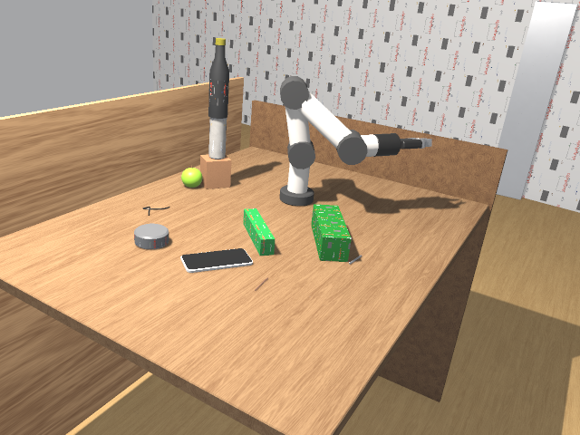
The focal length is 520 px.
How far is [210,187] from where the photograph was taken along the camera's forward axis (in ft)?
5.46

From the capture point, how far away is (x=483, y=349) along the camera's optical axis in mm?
2436

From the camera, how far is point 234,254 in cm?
125.9

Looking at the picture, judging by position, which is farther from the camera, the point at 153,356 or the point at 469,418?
the point at 469,418

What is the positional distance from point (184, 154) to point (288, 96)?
0.58 meters

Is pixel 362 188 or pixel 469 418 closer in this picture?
pixel 362 188

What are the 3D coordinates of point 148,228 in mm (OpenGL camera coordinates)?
(-355, -28, -1282)

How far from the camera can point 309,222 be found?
1494mm

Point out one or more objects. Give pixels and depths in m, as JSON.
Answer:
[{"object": "box", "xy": [215, 172], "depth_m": 1.649}, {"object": "can", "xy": [217, 138], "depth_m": 1.618}, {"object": "bottle", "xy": [218, 82], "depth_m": 1.545}]

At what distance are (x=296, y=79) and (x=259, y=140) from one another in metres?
0.66

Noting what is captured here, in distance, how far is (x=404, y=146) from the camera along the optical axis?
59.20 inches

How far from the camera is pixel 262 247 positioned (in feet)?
4.18

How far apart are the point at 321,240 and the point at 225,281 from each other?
269 mm

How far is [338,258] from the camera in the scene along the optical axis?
128.8cm

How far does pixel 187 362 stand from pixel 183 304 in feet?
0.58

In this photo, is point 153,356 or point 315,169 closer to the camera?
point 153,356

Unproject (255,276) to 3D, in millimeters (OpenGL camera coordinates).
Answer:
(-80, -136, -1187)

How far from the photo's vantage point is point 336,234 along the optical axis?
128.1 centimetres
